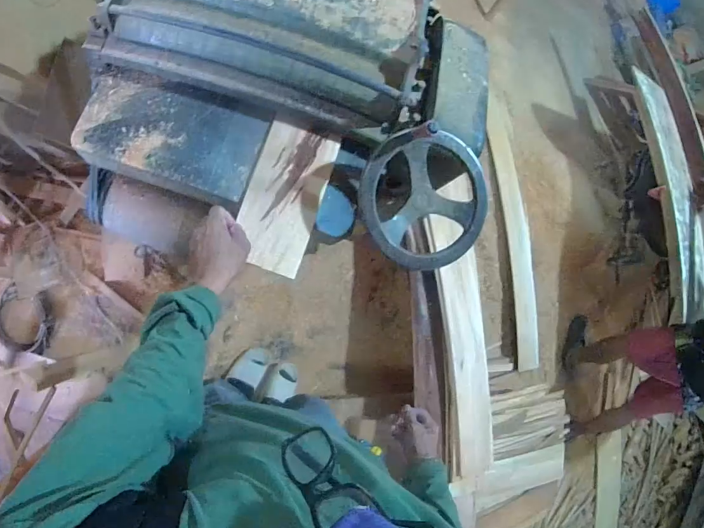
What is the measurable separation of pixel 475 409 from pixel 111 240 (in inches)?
51.48

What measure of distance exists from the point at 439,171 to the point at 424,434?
19.77 inches

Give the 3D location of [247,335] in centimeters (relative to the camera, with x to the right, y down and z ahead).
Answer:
(-35.3, 24.6, 128.7)

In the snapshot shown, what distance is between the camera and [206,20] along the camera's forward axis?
0.51 metres

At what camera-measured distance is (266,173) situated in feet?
2.07

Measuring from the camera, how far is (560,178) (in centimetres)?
166.5

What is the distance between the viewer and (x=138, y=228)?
91.6 centimetres

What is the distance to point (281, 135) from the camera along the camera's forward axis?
65.2cm

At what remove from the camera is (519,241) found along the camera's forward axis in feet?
5.23

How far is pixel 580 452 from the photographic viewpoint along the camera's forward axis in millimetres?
1763

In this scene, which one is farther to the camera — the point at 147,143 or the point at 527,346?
the point at 527,346

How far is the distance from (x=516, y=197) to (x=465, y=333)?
81.2cm

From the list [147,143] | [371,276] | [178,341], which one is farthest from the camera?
[371,276]

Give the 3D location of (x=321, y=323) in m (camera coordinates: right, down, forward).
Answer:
(-0.105, 0.213, 1.390)

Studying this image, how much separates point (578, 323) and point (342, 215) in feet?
5.34

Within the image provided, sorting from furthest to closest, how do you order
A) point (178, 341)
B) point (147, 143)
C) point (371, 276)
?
point (371, 276) > point (147, 143) > point (178, 341)

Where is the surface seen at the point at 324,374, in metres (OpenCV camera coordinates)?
(-0.091, 0.397, 1.372)

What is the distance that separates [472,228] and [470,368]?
26.10 inches

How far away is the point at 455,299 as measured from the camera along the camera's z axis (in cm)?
116.8

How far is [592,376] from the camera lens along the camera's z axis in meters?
1.78

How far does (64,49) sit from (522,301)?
196.4 centimetres

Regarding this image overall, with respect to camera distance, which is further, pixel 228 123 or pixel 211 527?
pixel 228 123

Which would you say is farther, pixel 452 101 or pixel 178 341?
pixel 452 101
